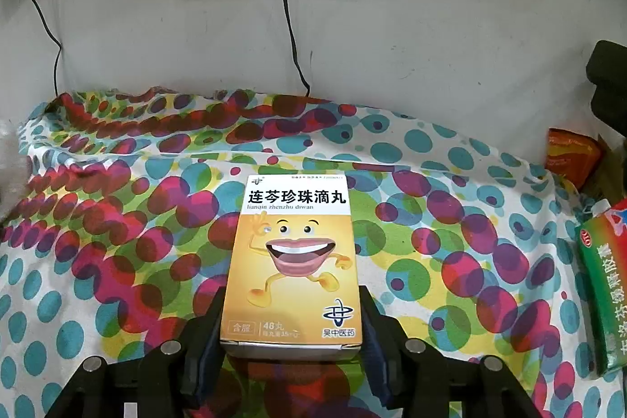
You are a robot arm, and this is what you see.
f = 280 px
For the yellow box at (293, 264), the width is 4.9 cm.
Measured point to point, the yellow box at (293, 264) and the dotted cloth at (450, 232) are 10.4 cm apart.
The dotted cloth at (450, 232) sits 14.7 cm from the camera.
